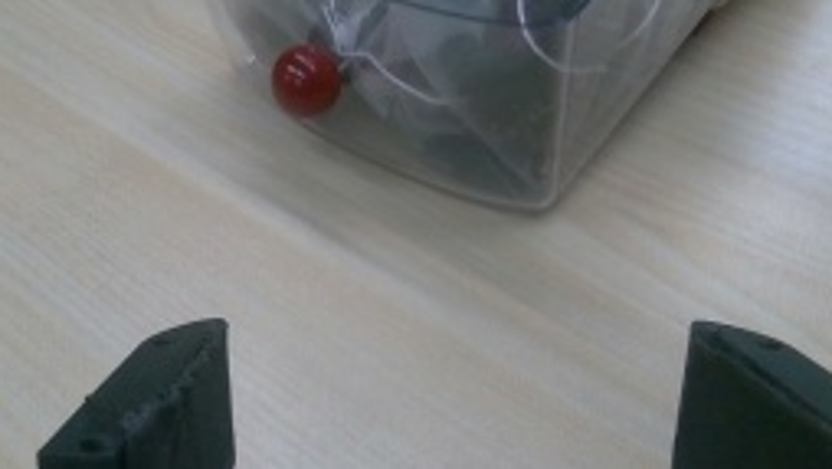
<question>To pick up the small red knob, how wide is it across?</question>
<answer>About 0.6 in</answer>
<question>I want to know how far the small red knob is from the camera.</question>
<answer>About 6.7 in</answer>
